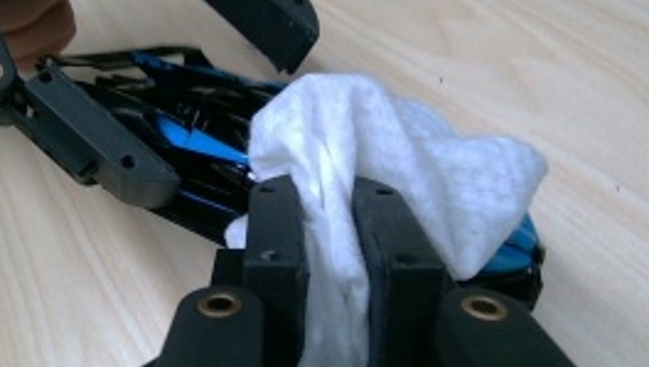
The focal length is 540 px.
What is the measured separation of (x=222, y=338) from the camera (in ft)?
0.202

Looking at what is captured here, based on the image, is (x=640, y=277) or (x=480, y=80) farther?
(x=480, y=80)

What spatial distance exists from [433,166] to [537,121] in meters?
0.088

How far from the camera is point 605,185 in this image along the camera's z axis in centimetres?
16.9

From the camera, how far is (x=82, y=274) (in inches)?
7.15

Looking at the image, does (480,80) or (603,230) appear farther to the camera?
(480,80)

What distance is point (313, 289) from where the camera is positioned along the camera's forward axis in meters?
0.085

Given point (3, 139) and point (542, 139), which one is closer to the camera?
point (542, 139)

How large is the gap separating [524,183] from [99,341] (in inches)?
5.29

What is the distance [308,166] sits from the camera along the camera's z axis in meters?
0.100

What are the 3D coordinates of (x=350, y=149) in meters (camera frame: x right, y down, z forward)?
(0.005, -0.007, 0.102)

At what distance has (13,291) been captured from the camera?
18.2cm

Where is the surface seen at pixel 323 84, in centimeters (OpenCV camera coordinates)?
(-0.1, -2.2, 11.8)

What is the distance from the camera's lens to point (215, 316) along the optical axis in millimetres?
65

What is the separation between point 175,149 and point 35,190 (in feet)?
0.327

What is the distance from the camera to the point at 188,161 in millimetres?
147

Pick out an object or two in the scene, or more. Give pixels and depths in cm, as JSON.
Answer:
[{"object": "white wipe", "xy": [387, 168], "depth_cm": 11.0}]

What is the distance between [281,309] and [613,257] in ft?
0.386
